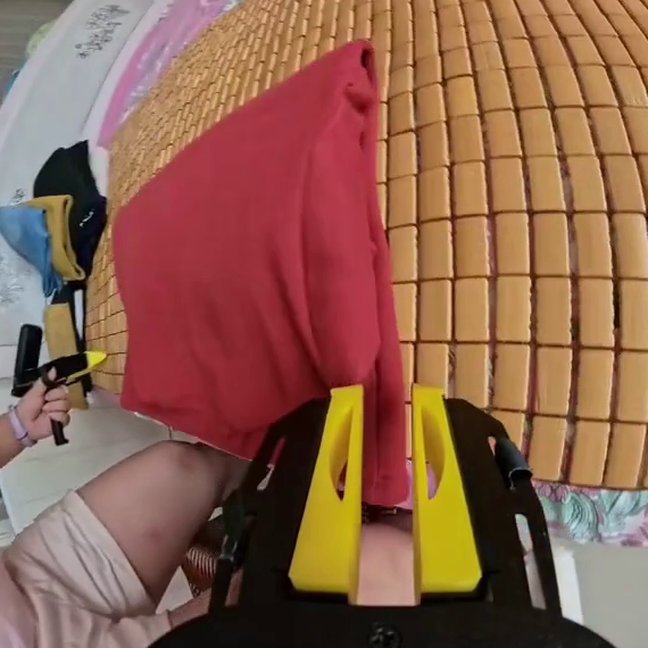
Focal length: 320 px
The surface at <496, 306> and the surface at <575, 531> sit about 16.9 cm from each other.
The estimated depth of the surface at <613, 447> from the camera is 12.4 cm.
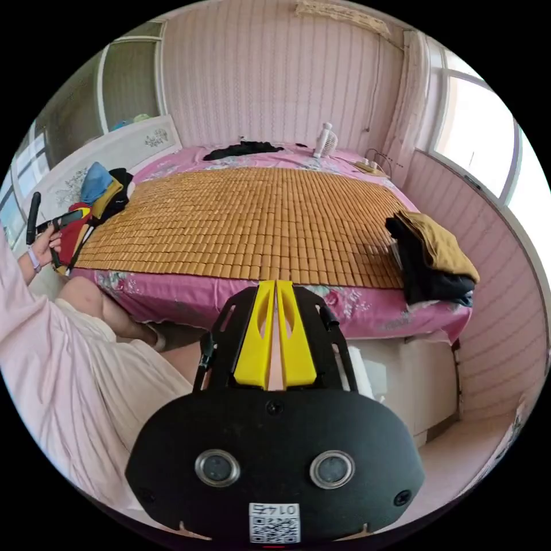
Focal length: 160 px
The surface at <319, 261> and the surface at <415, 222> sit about 34.3 cm from each other.
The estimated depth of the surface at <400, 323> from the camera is 40.7 cm.
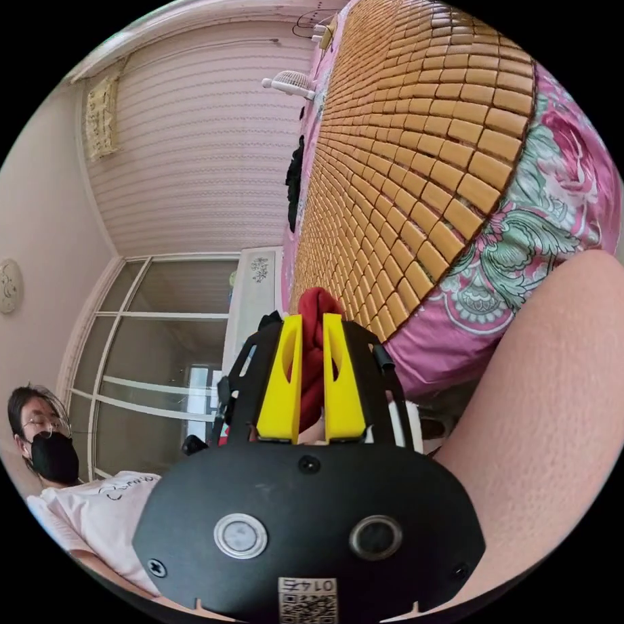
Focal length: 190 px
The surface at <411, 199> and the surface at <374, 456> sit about 24.2 cm from each other.
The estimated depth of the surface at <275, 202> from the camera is 183.8 cm.
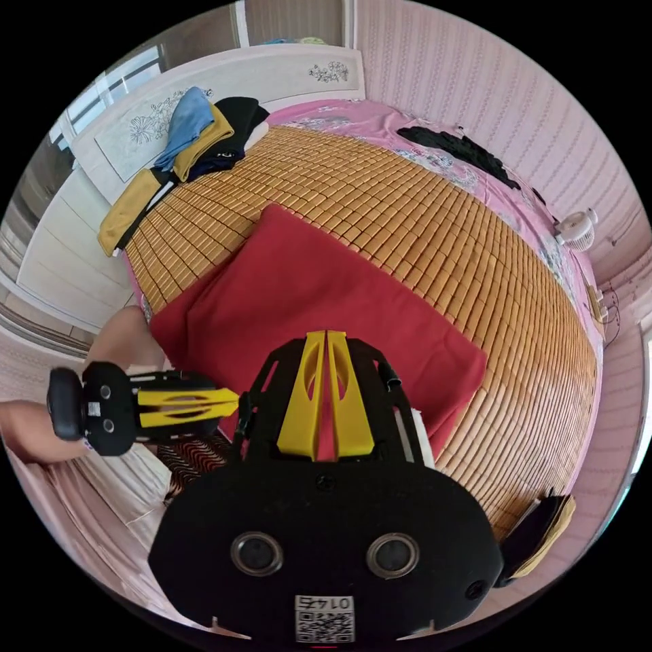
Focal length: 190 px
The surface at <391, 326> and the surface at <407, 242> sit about 23.0 cm from each other.
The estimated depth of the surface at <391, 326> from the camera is 26.5 cm.
